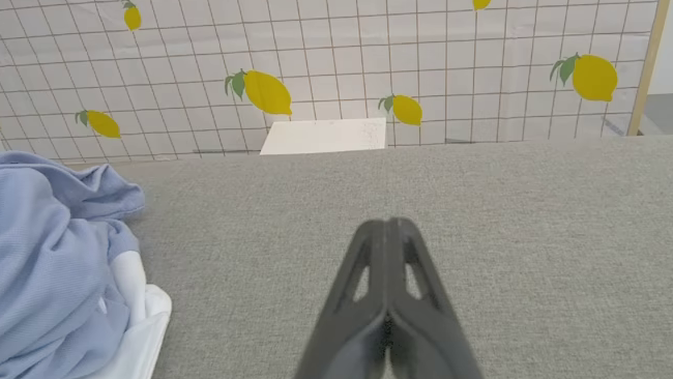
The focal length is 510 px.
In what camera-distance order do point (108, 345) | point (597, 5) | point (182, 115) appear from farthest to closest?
point (182, 115) → point (597, 5) → point (108, 345)

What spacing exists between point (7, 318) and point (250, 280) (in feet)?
0.43

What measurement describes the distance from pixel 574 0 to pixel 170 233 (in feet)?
2.43

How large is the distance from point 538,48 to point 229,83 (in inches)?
21.63

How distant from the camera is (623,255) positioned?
0.29 metres

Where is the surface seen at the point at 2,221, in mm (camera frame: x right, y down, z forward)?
(-143, 13, 221)

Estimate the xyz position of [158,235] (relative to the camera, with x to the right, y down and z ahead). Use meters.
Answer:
(-0.127, 0.033, 0.368)

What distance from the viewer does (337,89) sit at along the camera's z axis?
36.35 inches

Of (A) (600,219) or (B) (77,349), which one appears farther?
(A) (600,219)

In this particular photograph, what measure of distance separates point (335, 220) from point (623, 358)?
0.637 ft

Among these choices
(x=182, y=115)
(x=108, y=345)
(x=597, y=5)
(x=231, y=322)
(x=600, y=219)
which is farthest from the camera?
(x=182, y=115)

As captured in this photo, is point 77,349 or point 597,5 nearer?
point 77,349

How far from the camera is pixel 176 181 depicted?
43.6 centimetres

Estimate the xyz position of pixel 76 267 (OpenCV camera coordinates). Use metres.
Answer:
(-0.118, 0.035, 0.232)

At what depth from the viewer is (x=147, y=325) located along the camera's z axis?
27.5 cm

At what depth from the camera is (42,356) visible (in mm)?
224

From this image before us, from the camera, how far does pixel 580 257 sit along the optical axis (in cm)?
29.4

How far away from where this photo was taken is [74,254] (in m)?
0.23

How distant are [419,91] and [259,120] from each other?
30.8 centimetres

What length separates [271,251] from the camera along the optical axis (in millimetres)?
334

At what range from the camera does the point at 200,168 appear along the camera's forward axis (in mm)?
451

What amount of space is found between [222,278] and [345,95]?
658 mm

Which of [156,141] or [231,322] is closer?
[231,322]
